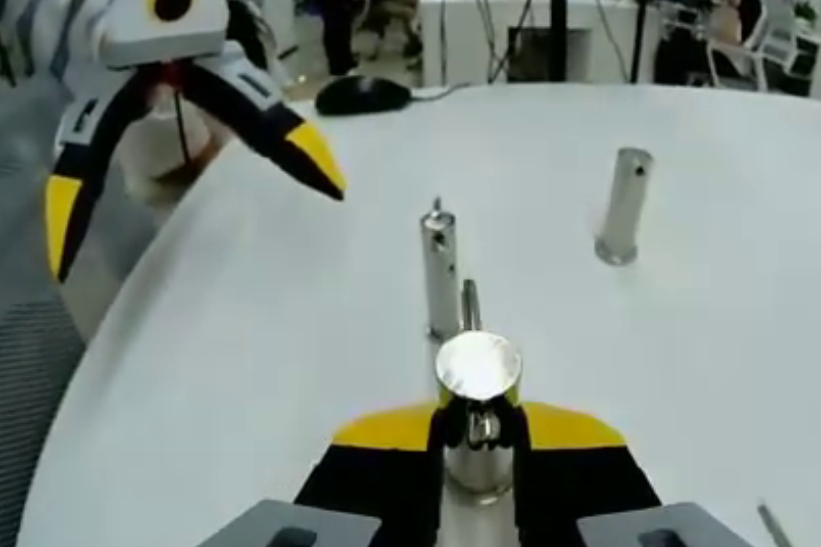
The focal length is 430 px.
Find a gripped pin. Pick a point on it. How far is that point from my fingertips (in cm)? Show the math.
Where the fingertips would meet: pixel (481, 413), depth ≈ 12.5 cm
Gripped pin: pixel (476, 390), depth ≈ 9.1 cm
Ahead = object depth - fingertip depth = 9.1 - 12.5 = -3.4 cm
Right of the fingertips ≈ -0.2 cm
Down from the fingertips ≈ -2.3 cm
Distance = √(ahead² + right² + down²) = √((-3.4)² + (-0.2)² + (-2.3)²) = 4.1 cm
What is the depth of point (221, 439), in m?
0.141
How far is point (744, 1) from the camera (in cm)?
158.7
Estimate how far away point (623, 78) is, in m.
1.928
